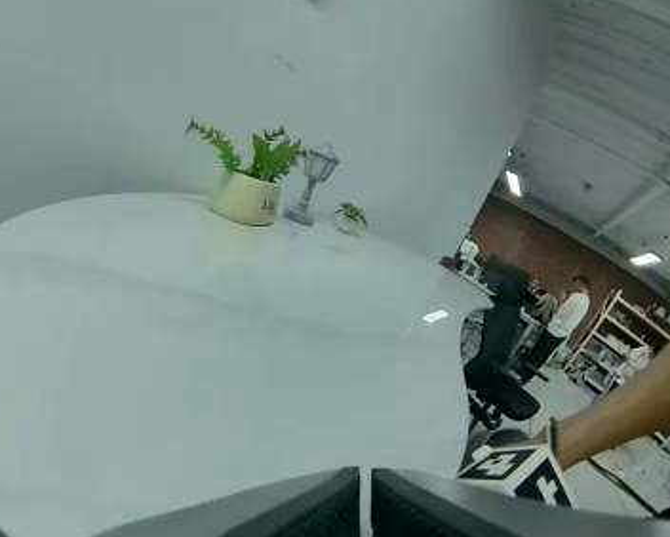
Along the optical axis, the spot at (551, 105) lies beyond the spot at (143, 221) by two hundred five centimetres.
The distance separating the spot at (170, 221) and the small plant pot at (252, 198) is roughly fifteen centimetres.
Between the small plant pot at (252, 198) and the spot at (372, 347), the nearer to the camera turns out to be the spot at (372, 347).
